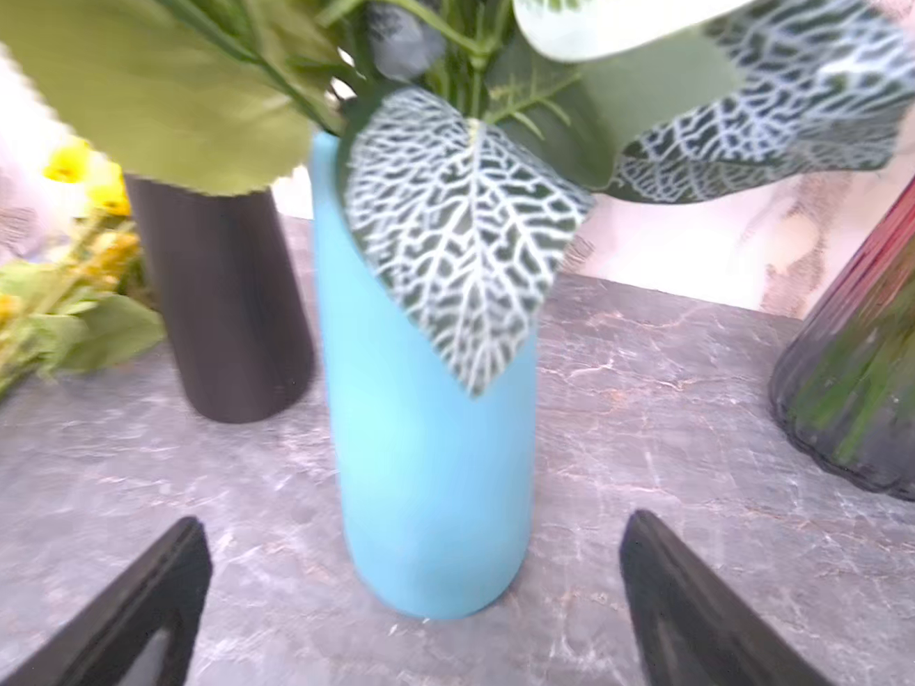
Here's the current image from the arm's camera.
The black vase at (212, 242) within 20 inches of the fingers' ends? Answer yes or no.

Yes.

What is the remaining forward travel for the fingers to reach the blue vase at (435, 451) (inches)?

2.6 inches.

Where is the blue vase at (435, 451) left-right relative to the gripper fingers, and how far (inches)?

Right by 0.4 inches.

